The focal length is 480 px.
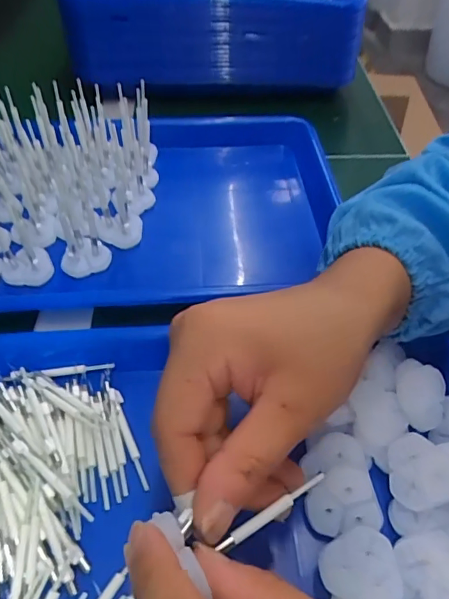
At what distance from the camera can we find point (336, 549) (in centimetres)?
22.8

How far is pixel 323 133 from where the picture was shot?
0.647 meters

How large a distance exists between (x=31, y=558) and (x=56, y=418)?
7.6 centimetres

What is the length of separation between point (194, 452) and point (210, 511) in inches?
0.96

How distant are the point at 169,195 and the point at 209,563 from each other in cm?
35.4

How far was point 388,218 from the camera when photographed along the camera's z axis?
0.273 metres

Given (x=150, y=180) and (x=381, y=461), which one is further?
(x=150, y=180)

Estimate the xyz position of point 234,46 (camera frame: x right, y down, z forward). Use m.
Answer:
(0.011, -0.272, 0.513)

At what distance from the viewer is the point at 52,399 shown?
0.943 ft

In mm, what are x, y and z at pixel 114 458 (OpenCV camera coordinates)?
(-63, 91, 272)

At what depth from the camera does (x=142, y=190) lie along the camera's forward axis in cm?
42.1

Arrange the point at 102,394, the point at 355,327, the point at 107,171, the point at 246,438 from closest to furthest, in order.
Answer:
the point at 246,438 → the point at 355,327 → the point at 102,394 → the point at 107,171

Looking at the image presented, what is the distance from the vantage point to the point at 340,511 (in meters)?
0.245

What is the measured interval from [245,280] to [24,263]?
0.171 meters

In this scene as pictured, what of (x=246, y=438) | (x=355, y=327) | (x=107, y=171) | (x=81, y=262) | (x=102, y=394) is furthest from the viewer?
(x=107, y=171)

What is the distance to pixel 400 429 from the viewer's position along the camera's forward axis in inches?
10.67

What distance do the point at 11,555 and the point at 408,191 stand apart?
0.290 m

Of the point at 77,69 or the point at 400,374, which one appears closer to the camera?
the point at 400,374

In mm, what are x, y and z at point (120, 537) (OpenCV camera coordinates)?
(-54, 124, 250)

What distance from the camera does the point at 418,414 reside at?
10.91 inches

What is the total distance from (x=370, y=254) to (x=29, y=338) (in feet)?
0.708

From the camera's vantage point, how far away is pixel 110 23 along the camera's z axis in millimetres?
495

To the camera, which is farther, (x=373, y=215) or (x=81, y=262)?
(x=81, y=262)
